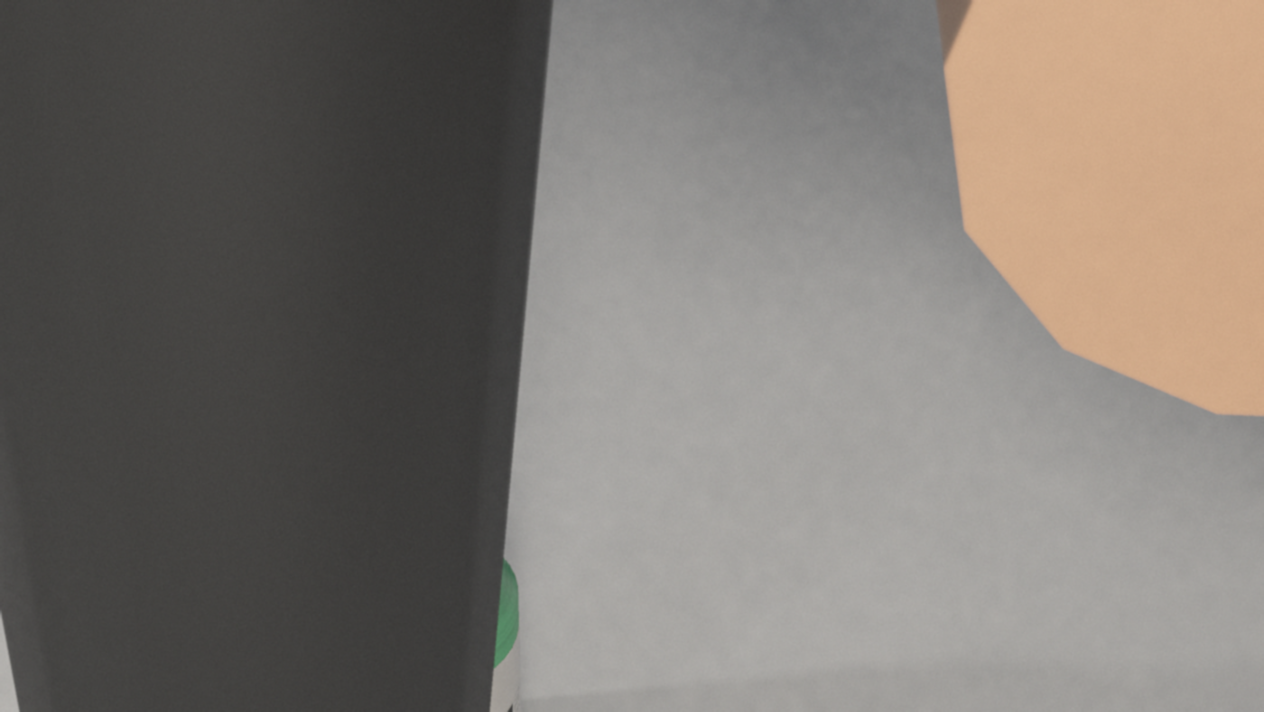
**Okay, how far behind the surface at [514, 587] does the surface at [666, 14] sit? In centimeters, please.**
39.3

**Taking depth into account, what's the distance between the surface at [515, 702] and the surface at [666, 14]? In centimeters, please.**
46.7

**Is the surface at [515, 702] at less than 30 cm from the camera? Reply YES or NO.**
NO

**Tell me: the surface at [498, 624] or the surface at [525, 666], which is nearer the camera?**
surface at [498, 624]

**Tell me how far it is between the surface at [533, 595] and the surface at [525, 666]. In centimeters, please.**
3.2

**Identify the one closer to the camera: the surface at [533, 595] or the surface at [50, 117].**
surface at [50, 117]

